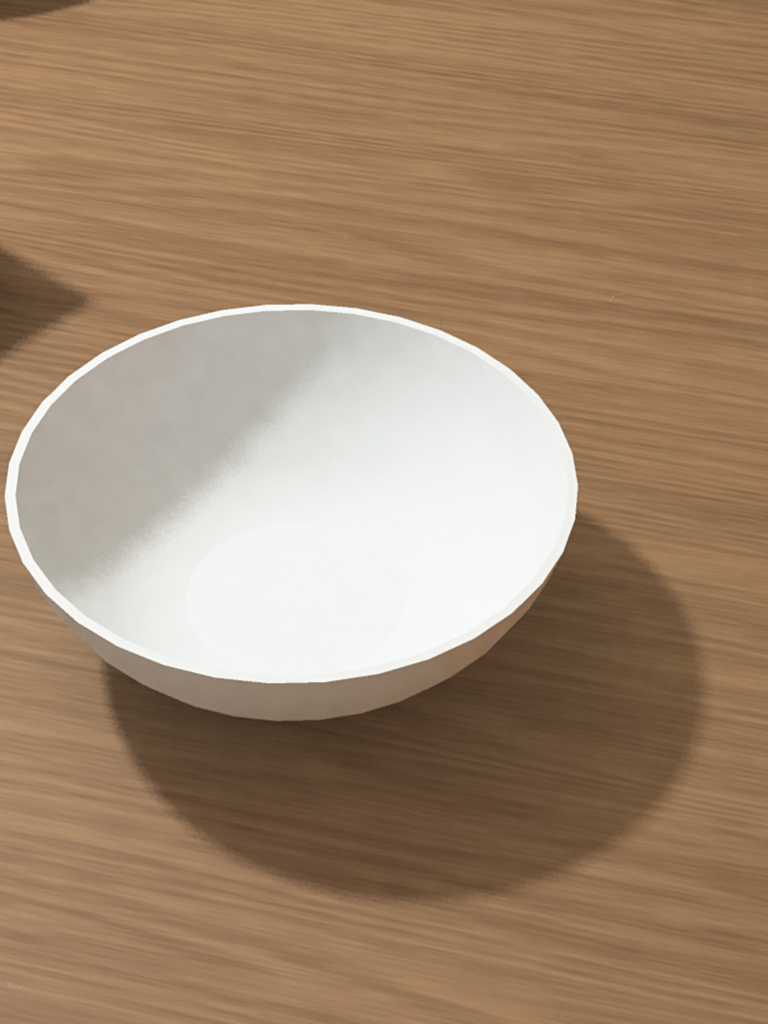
> Tell me how far it is between the bowl located at (291, 507) and the point at (509, 982).
a) 197 mm
b) 78 mm
c) 49 mm
d) 124 mm
a
> Is the point at (391, 513) or the point at (509, 982) the nearer one?
a) the point at (509, 982)
b) the point at (391, 513)
a
> How far does the camera sit from the bowl located at (291, 507)?
a) 1052 mm
b) 694 mm
c) 457 mm
d) 1594 mm
b
> How much distance separates the camera from the point at (436, 738)?
a) 1101 mm
b) 625 mm
b
